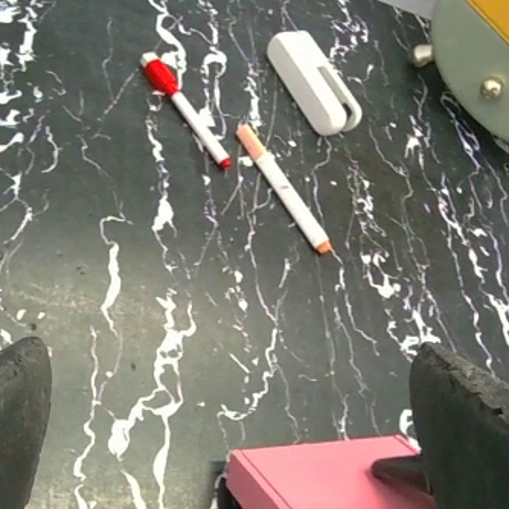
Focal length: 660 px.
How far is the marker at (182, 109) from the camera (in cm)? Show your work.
Physical span ~ 11.1 cm
Endpoints: (145, 53), (221, 168)
Span in pixels = sqrt((221 - 145)**2 + (168 - 53)**2) = 138 px
Distance = focal length * physical span / span in pixels = 660 * 11.1 / 138 = 53.1 cm
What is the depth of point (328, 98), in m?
0.572
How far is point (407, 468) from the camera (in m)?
0.361
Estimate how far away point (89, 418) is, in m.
0.375
